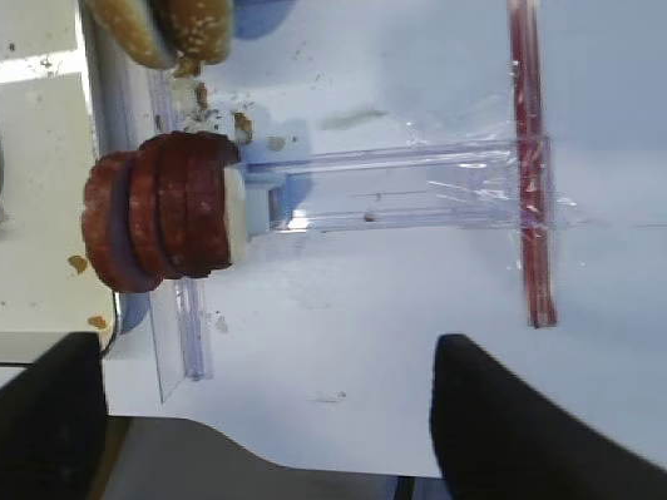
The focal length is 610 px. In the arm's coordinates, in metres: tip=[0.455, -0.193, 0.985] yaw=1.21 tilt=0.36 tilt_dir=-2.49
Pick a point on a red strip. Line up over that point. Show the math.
Red strip: at (534, 250)
Spot straight below the gripper: (380, 216)
Gap right in the picture ≈ 0.066 m
Gap up in the picture ≈ -0.010 m
Picture right, in the arm's axes = (cos(yaw), sin(yaw)) = (cos(1.21), sin(1.21)) = (0.353, 0.936)
Picture up, in the arm's axes = (-sin(yaw), cos(yaw)) = (-0.936, 0.353)
Move = gap right × picture right + gap up × picture up = 0.066 × (0.353, 0.936) + (-0.010) × (-0.936, 0.353) = (0.033, 0.058) m
New position = tip + move = (0.455, -0.193) + (0.033, 0.058) = (0.488, -0.135) m
Length of the move = √(0.033² + 0.058²) = 0.067 m
Lined up already (within 0.02 m)? 0.067 ≥ 0.02, so no
